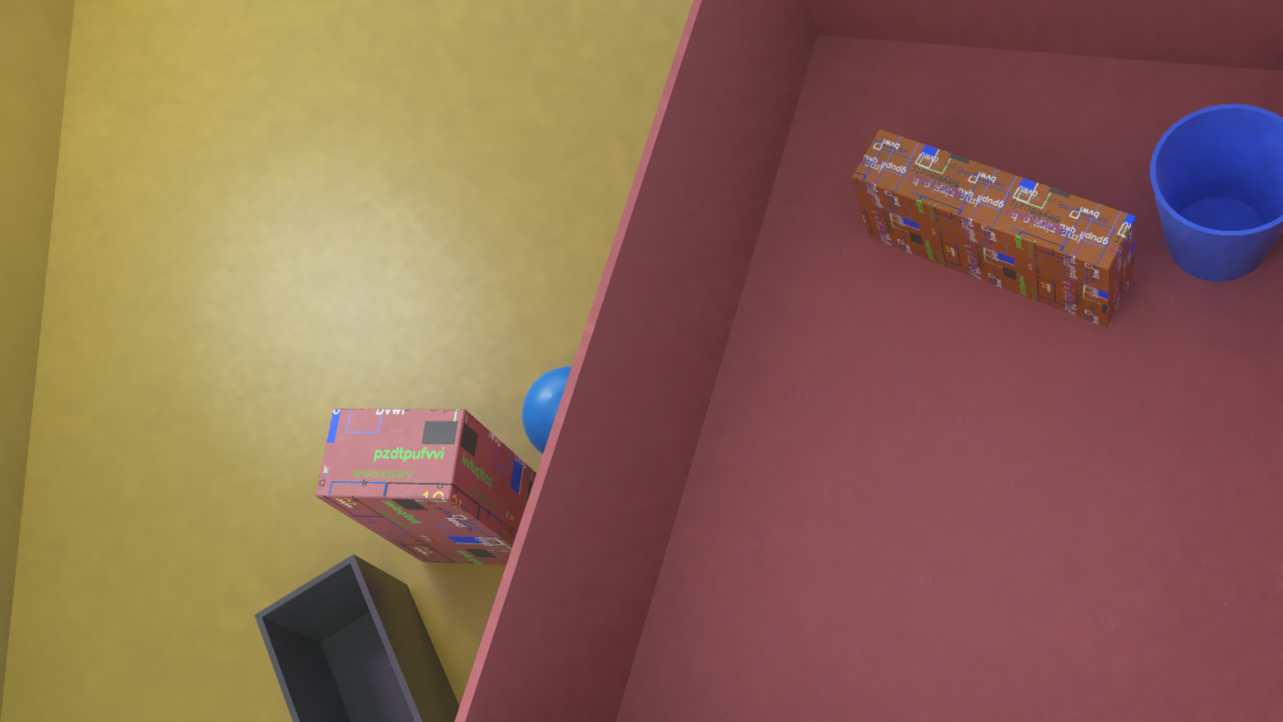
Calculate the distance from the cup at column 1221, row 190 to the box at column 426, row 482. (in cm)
54.5 centimetres
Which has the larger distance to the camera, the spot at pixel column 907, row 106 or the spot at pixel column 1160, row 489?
the spot at pixel column 907, row 106
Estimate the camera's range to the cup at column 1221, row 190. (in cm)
89.9 centimetres
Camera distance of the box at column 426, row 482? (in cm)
82.0 centimetres
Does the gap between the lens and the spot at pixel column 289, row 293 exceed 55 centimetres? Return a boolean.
true
